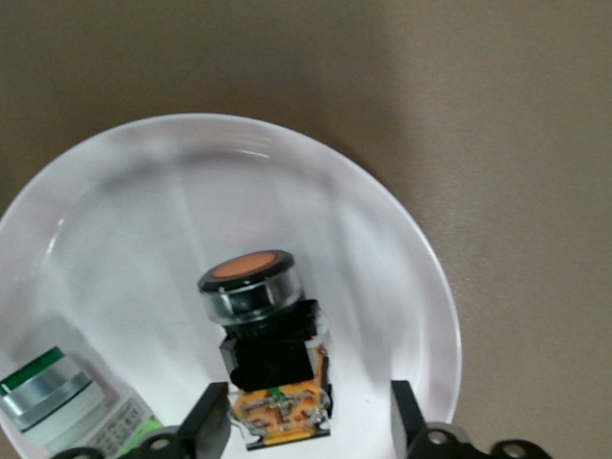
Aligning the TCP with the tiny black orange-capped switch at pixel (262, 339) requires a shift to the left.
